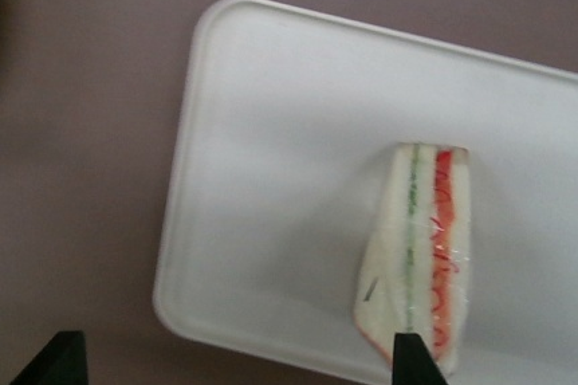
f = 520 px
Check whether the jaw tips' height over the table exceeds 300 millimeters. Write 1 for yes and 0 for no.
0.

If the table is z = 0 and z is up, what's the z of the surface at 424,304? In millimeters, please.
74 millimeters.

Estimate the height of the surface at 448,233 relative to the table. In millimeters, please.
52 millimeters.

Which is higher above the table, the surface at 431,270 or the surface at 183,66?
The surface at 431,270.

